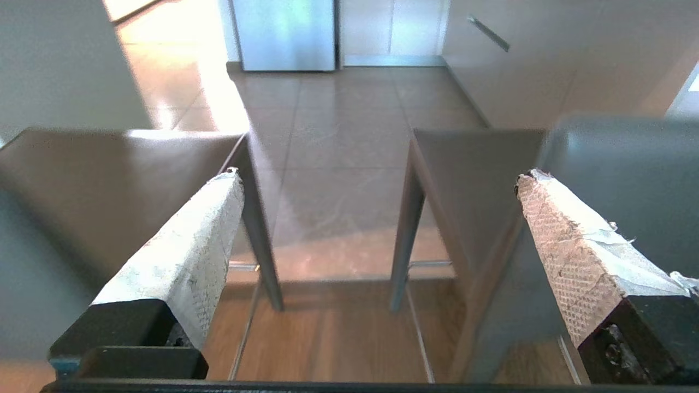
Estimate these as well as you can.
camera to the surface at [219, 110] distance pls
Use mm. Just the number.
1913
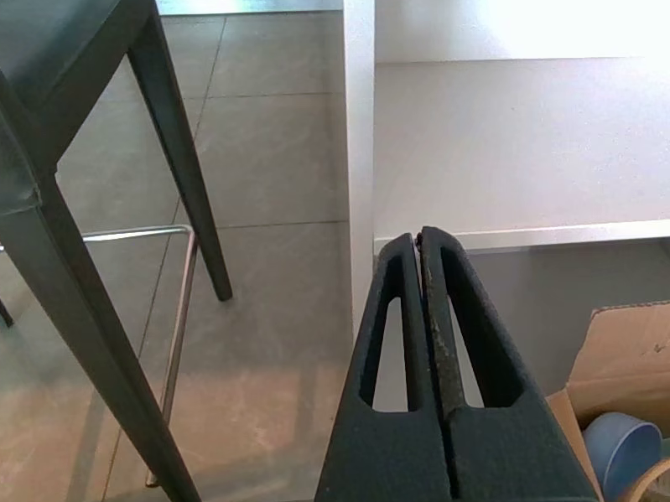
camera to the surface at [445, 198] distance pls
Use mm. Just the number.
456
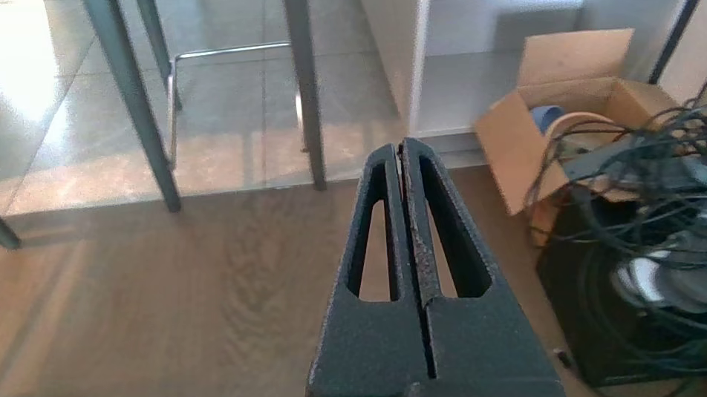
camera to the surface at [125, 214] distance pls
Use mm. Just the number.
1114
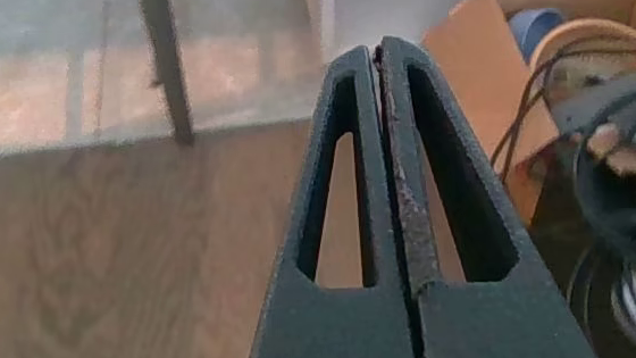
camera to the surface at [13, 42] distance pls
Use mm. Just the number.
1267
